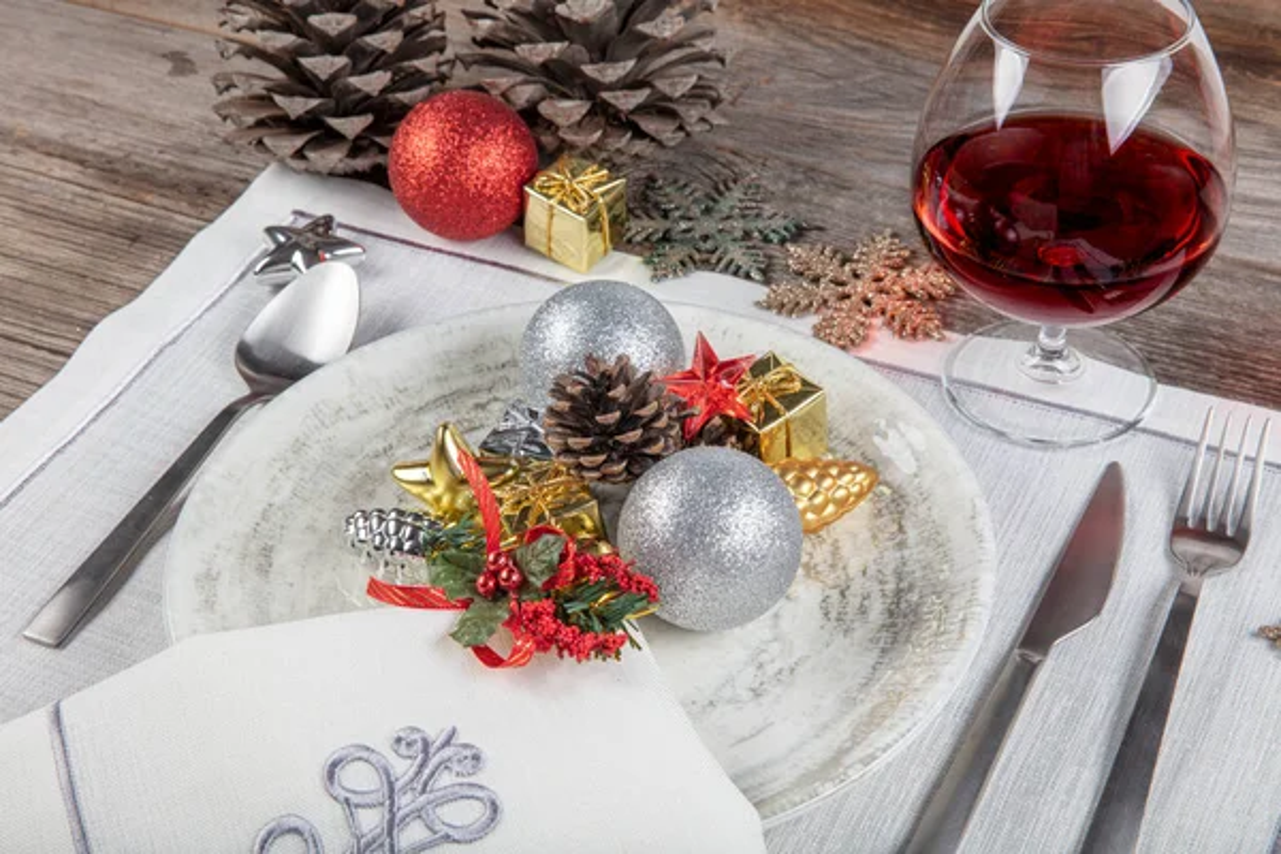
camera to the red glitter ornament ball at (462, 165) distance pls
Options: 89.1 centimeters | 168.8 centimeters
89.1 centimeters
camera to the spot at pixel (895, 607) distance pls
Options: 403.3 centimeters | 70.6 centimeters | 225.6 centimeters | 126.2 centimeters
70.6 centimeters
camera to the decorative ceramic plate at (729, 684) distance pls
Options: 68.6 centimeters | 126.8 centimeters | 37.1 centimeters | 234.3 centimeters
68.6 centimeters
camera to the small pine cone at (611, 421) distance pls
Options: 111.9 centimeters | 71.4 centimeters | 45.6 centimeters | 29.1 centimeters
71.4 centimeters
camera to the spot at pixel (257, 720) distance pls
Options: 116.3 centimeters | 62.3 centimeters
62.3 centimeters
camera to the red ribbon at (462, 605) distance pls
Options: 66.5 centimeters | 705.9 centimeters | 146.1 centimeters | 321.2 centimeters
66.5 centimeters
